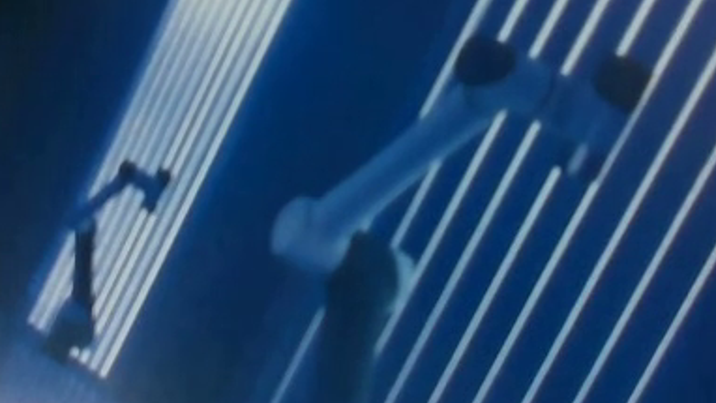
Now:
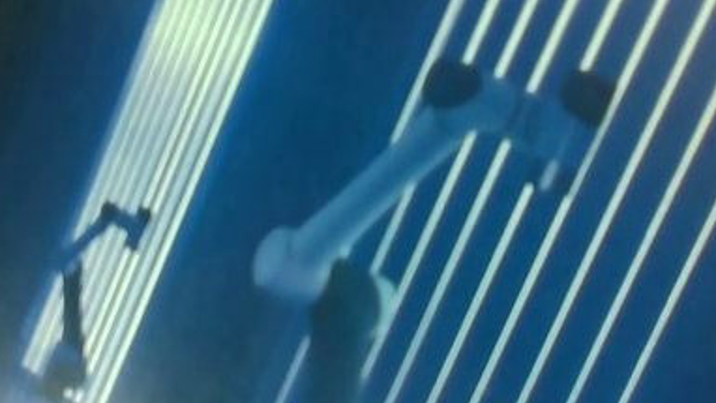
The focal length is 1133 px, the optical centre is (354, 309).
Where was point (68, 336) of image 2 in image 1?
[77, 295]
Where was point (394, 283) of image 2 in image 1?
[414, 259]
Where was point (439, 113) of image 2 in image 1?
[470, 90]
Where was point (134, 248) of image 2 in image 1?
[150, 210]
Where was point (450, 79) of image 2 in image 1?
[484, 56]
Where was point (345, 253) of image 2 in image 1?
[366, 227]
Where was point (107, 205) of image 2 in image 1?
[126, 164]
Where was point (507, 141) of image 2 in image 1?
[537, 123]
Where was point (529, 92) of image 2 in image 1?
[563, 75]
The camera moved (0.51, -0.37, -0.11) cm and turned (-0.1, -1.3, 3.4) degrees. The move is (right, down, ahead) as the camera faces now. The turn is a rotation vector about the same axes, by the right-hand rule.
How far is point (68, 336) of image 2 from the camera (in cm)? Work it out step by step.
Same point in image 1: (77, 295)
Lens distortion: small
With the camera's turn undone = (77, 295) rotated by (0.1, 1.3, -3.4) degrees = (104, 309)
Parallax in x = 104 − 68 = 36 px
Pixels from centre = 104 − 354 = -250 px
Depth = (focal length × move right − pixels from centre × move ahead) / parallax = (1133 × 0.51 − (-250) × (-0.11)) / 36 = (577.83 − 27.5) / 36 = 550.33 / 36 = 15.3 cm
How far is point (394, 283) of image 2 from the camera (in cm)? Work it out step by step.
Same point in image 1: (414, 259)
Lens distortion: small
With the camera's turn undone = (414, 259) rotated by (0.1, 1.3, -3.4) degrees = (437, 253)
Parallax in x = 437 − 394 = 43 px
Pixels from centre = 437 − 354 = 83 px
Depth = (focal length × move right − pixels from centre × move ahead) / parallax = (1133 × 0.51 − 83 × (-0.11)) / 43 = (577.83 − (-9.13)) / 43 = 586.96 / 43 = 13.7 cm
